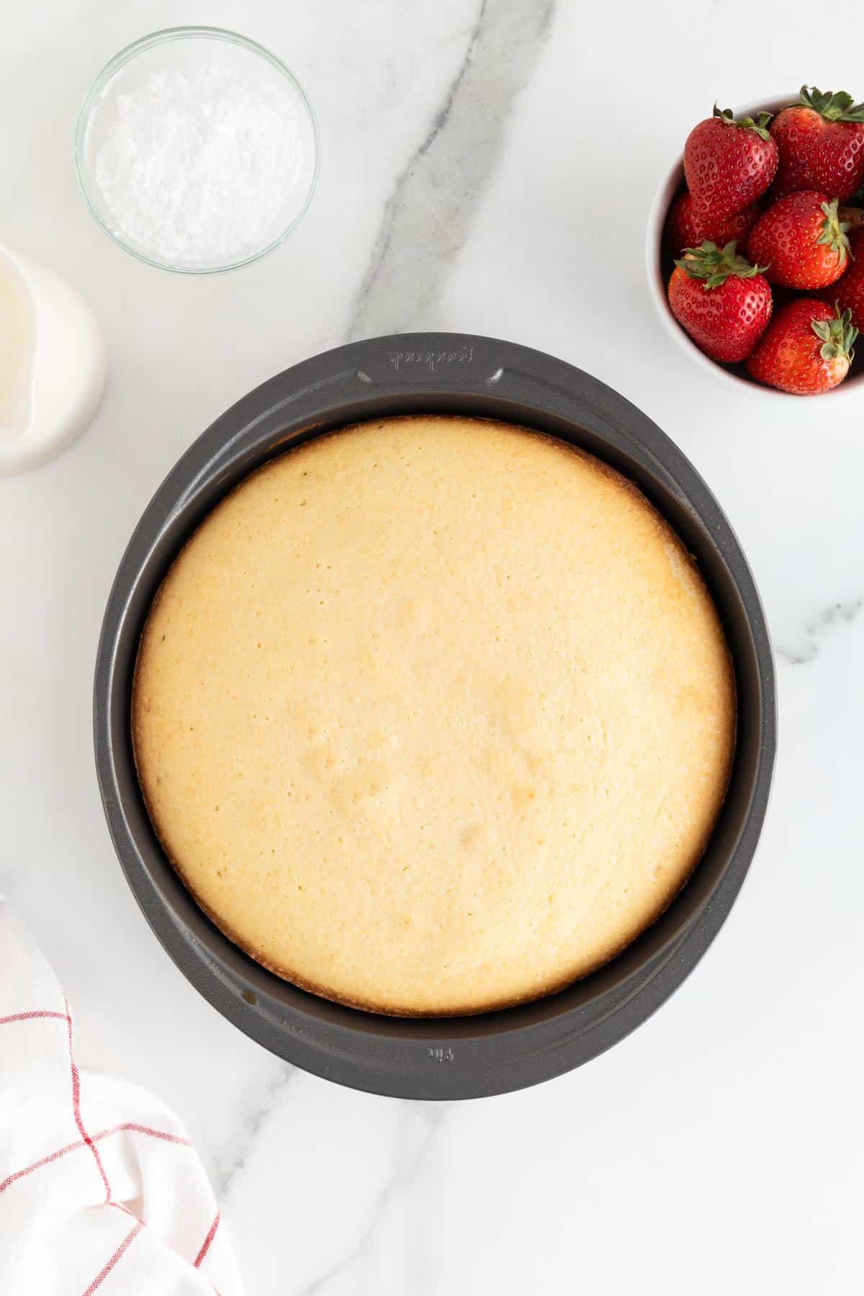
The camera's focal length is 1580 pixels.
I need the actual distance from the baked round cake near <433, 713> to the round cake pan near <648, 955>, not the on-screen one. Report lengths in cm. Approximately 11.7 cm.
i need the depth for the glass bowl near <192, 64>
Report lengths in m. Approximately 0.629 m.
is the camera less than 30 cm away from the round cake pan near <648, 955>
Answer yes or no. No.
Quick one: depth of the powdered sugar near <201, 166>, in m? Approximately 0.606 m.
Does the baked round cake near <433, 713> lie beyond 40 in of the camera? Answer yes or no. No.
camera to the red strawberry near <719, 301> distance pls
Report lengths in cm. Approximately 56.7 cm.
